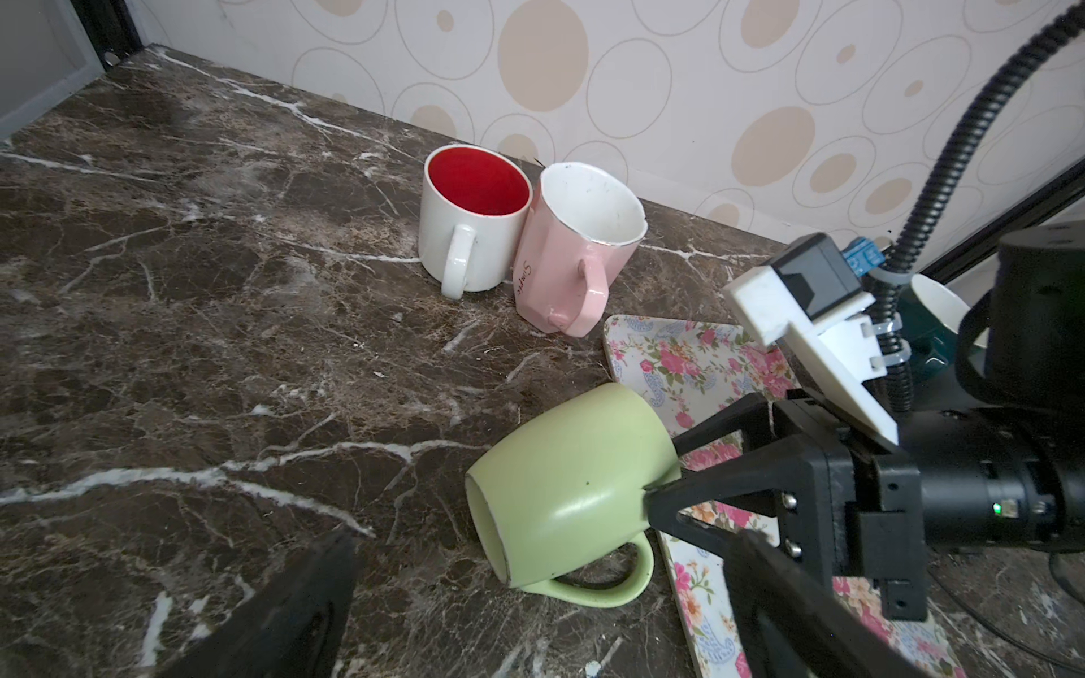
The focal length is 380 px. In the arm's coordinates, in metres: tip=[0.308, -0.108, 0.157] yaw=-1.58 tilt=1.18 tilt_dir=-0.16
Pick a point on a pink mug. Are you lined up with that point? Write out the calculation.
Pink mug: at (585, 215)
Where the gripper would land if it went straight down: (448, 614)
Offset right in the image ~ 0.063 m
Offset up in the image ~ 0.248 m
Image right, in the arm's axes = (cos(yaw), sin(yaw)) = (cos(-1.58), sin(-1.58)) = (-0.009, -1.000)
Image up, in the arm's axes = (-sin(yaw), cos(yaw)) = (1.000, -0.009)
Move = offset right * image right + offset up * image up = 0.063 * (-0.009, -1.000) + 0.248 * (1.000, -0.009) = (0.247, -0.065) m
Goal = tip + move = (0.308, -0.108) + (0.247, -0.065) = (0.555, -0.173) m
Length of the move = sqrt(0.247**2 + (-0.065)**2) = 0.255 m
Lined up (within 0.02 m)? 0.255 >= 0.02, so no
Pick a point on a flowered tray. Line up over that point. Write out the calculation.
Flowered tray: at (691, 365)
Where the gripper would land if it went straight down: (448, 614)
Offset right in the image ~ 0.203 m
Offset up in the image ~ 0.190 m
Image right, in the arm's axes = (cos(yaw), sin(yaw)) = (cos(-1.58), sin(-1.58)) = (-0.009, -1.000)
Image up, in the arm's axes = (-sin(yaw), cos(yaw)) = (1.000, -0.009)
Move = offset right * image right + offset up * image up = 0.203 * (-0.009, -1.000) + 0.190 * (1.000, -0.009) = (0.188, -0.205) m
Goal = tip + move = (0.308, -0.108) + (0.188, -0.205) = (0.496, -0.313) m
Length of the move = sqrt(0.188**2 + (-0.205)**2) = 0.278 m
Lined up before moving (within 0.02 m)? 0.278 >= 0.02, so no
